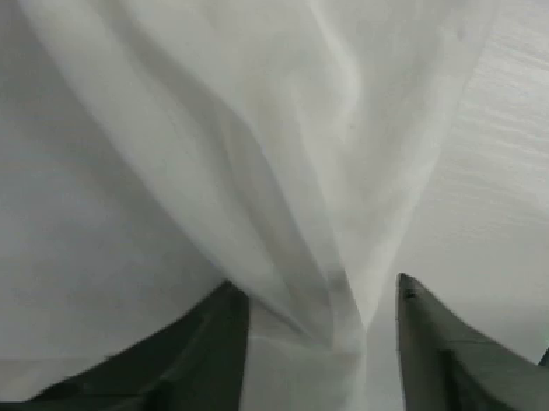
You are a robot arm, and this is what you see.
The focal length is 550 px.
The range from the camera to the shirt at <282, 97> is 5.2 inches.
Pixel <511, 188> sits 7.2 inches from the camera.
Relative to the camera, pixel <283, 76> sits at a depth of 5.2 inches.
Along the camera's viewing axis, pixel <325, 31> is 5.3 inches out.
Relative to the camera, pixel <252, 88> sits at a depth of 5.0 inches.
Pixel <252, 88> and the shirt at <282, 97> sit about 0.3 inches from each other.
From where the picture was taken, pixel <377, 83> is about 5.7 inches away.
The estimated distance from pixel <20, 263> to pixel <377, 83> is 4.0 inches.
